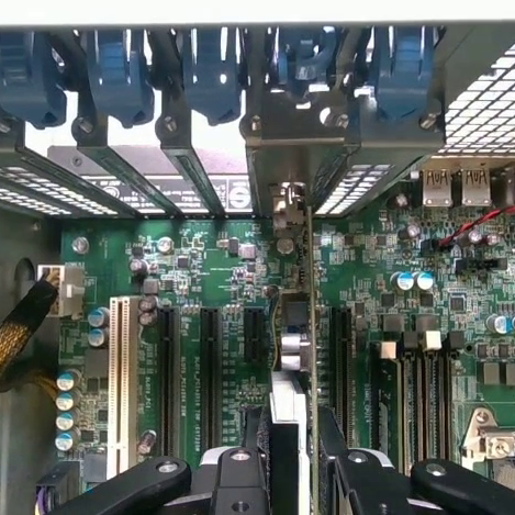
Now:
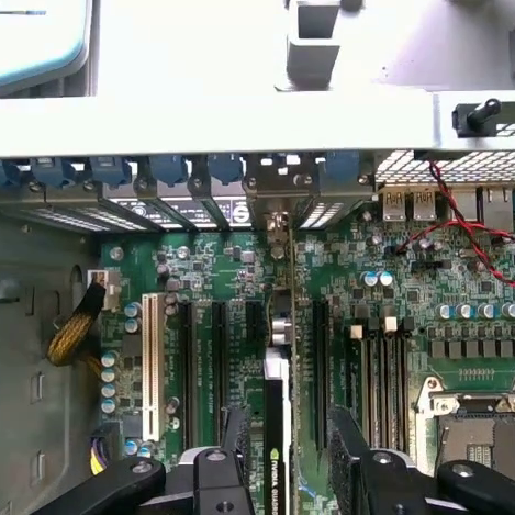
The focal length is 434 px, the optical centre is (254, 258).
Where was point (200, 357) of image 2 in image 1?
[184, 379]
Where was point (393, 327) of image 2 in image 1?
[436, 344]
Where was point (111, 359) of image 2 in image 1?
[69, 381]
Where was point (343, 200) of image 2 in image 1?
[391, 158]
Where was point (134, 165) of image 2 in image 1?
[72, 96]
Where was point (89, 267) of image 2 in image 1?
[42, 261]
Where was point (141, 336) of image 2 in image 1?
[107, 351]
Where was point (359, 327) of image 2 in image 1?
[392, 344]
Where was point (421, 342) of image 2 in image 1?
[468, 363]
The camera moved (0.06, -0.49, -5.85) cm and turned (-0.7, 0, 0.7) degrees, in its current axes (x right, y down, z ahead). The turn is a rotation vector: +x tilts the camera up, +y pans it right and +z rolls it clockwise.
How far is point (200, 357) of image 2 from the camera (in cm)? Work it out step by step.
Match in image 1: (184, 379)
Lens distortion: small
Without the rotation = (184, 379) rotated by (0.7, 0, -0.7) degrees = (186, 374)
Parallax in y = 374 - 357 = 17 px
Pixels from centre = 374 - 258 = 116 px
Depth = (focal length · move down - pixels from centre · move ahead) / parallax = (434 · (-0.49) - 116 · (-5.85)) / 17 = (-212.66 - (-678.6)) / 17 = 465.94 / 17 = 27.4 cm
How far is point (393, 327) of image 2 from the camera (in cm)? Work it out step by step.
Match in image 1: (436, 344)
Lens distortion: small
Without the rotation = (436, 344) rotated by (0.7, 0, -0.7) degrees = (437, 336)
Parallax in x = 437 - 393 = 44 px
Pixels from centre = 437 - 254 = 183 px
Depth = (focal length · move right - pixels from centre · move ahead) / parallax = (434 · 0.06 - 183 · (-5.85)) / 44 = (26.04 - (-1070.55)) / 44 = 1096.59 / 44 = 24.9 cm
